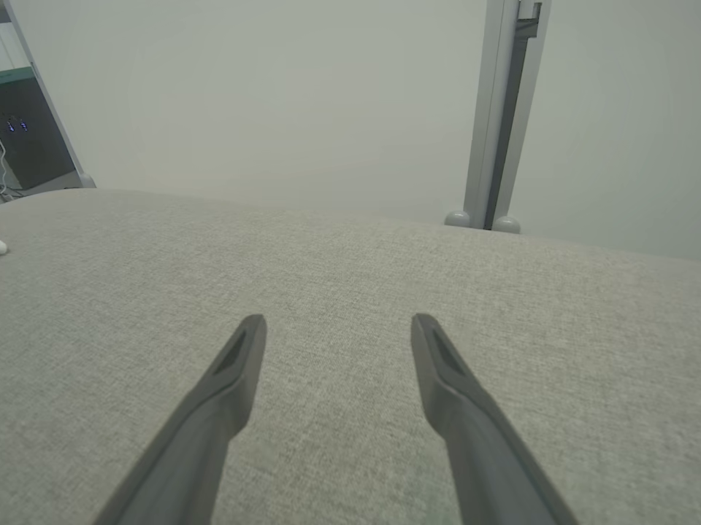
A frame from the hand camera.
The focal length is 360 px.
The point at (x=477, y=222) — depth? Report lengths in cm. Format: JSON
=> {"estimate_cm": 58.1}
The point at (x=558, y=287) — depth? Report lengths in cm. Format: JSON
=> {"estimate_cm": 19.0}
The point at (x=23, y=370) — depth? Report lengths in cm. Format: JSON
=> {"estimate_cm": 14.7}
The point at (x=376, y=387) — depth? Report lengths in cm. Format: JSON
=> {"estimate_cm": 13.2}
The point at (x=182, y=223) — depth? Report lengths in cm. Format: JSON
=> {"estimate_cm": 29.2}
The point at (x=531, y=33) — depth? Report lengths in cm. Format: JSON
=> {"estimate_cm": 44.4}
